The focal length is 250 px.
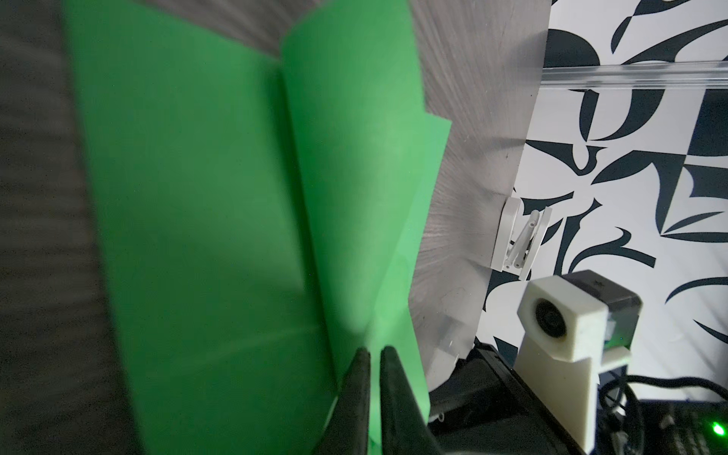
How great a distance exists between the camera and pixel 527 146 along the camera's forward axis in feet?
2.187

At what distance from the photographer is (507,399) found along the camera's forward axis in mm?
152

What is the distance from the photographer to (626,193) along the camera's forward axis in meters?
0.562

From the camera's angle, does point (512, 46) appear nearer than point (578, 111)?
Yes

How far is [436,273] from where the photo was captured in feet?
0.570

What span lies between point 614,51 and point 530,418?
718 mm

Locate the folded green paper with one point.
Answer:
(216,197)

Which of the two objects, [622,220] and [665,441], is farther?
[622,220]

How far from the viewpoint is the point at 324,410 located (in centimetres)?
8.1

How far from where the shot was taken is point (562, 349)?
12.9 cm

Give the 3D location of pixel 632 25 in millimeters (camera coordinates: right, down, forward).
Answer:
(479, -331, 465)

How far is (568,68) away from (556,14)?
6.97 inches

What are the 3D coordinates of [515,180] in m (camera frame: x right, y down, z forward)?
(0.370, -0.091, 0.656)

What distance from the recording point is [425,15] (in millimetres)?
84

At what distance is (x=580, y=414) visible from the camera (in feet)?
0.435

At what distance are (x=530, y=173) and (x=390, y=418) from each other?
0.735 m

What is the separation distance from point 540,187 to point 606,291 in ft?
2.001

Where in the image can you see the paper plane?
(197, 236)

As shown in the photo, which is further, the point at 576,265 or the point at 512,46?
the point at 576,265
